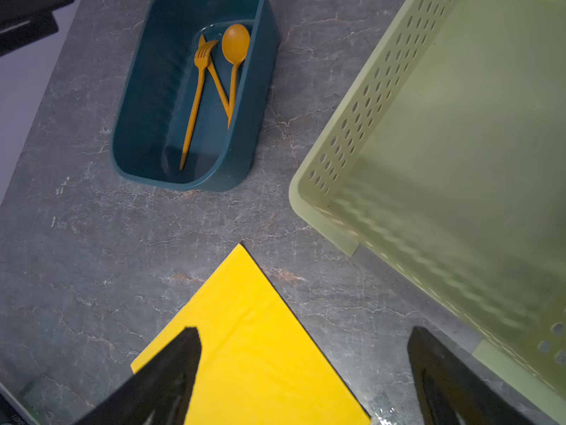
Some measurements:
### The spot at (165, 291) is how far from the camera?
Around 0.315 meters.

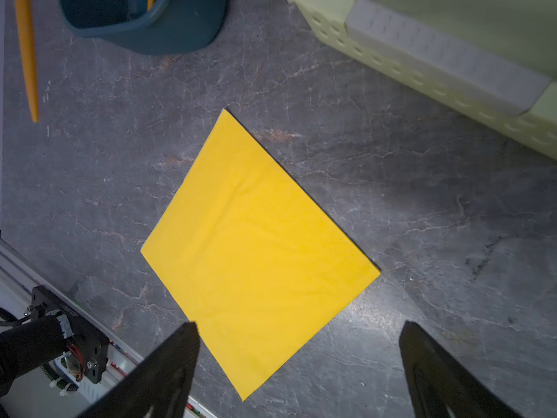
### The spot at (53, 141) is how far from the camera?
Around 0.397 meters.

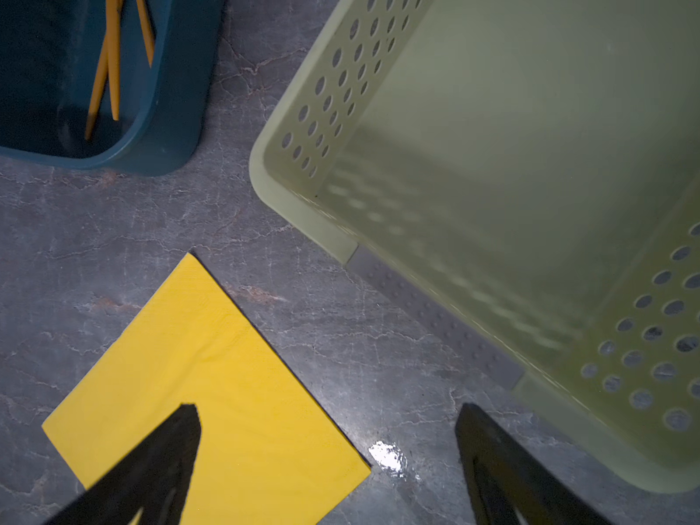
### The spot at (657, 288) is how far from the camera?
Around 0.169 meters.

